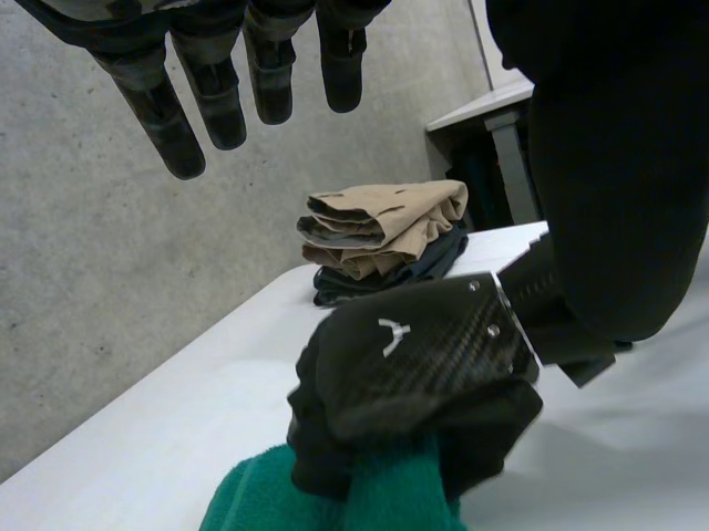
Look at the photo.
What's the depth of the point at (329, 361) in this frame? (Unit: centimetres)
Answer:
The point at (329, 361) sits 20.7 centimetres from the camera.
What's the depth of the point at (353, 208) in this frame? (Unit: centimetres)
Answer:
The point at (353, 208) sits 59.3 centimetres from the camera.
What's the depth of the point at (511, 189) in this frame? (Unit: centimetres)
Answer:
The point at (511, 189) sits 166.2 centimetres from the camera.
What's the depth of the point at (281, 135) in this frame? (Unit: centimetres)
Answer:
The point at (281, 135) sits 105.2 centimetres from the camera.
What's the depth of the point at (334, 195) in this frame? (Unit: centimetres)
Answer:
The point at (334, 195) sits 65.3 centimetres from the camera.
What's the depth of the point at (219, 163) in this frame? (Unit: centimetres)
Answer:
The point at (219, 163) sits 88.9 centimetres from the camera.
